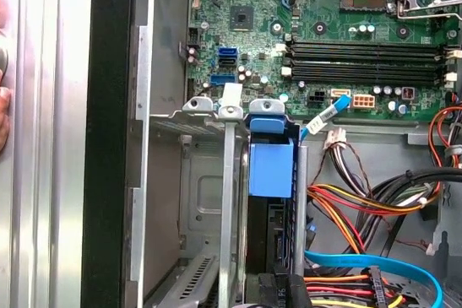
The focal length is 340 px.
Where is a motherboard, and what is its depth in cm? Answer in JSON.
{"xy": [301, 28], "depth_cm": 30.1}
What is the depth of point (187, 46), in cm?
29.7
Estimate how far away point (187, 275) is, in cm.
25.7
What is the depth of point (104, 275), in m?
0.150
